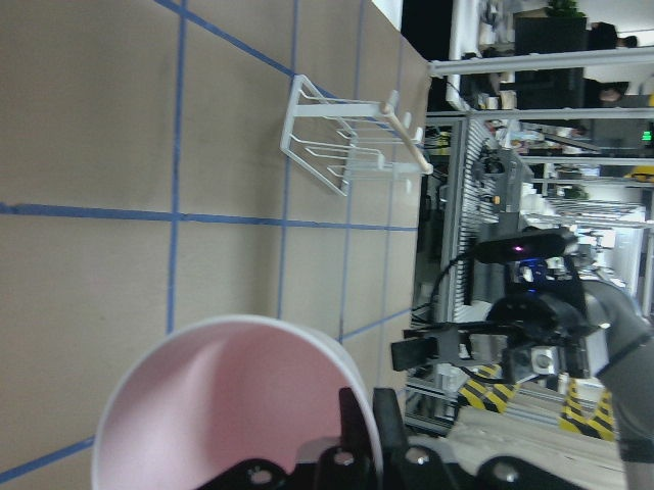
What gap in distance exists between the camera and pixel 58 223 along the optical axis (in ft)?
1.310

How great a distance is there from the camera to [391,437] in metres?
0.125

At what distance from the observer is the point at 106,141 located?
0.421 metres

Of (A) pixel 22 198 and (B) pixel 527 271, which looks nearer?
(A) pixel 22 198

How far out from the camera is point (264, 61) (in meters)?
0.544

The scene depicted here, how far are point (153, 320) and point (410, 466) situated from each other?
395 millimetres

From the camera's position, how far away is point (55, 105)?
39.4 centimetres

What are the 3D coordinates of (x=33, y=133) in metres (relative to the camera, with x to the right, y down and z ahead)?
(-0.244, -0.091, 0.385)

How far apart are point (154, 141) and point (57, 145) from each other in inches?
3.26

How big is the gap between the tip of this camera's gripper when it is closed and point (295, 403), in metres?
0.044

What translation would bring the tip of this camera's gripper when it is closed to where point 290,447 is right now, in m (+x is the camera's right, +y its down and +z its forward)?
(-0.028, 0.023, 0.029)

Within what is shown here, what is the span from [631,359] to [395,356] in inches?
8.96

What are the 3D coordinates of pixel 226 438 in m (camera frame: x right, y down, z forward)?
(-0.042, 0.078, 0.189)

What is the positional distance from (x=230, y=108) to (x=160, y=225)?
147 mm

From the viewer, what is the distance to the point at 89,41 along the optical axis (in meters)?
0.409

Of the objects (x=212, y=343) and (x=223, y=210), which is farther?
(x=223, y=210)

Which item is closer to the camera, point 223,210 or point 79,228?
point 79,228

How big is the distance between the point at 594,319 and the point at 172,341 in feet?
1.333

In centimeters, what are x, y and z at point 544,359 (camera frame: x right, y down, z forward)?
(16.7, 9.1, 37.2)

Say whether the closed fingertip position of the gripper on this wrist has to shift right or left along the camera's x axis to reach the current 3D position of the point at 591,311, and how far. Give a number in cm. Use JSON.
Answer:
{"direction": "right", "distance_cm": 22.7}

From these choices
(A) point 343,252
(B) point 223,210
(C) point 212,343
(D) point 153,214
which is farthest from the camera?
(A) point 343,252

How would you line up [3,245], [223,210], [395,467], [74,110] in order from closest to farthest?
[395,467]
[3,245]
[74,110]
[223,210]

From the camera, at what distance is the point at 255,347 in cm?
19.3

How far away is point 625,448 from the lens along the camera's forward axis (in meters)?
0.465

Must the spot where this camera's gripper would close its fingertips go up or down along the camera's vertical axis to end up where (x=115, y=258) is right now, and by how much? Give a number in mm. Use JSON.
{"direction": "up", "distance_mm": 45}

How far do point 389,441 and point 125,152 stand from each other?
0.394m

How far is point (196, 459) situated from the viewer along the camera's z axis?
0.180 metres
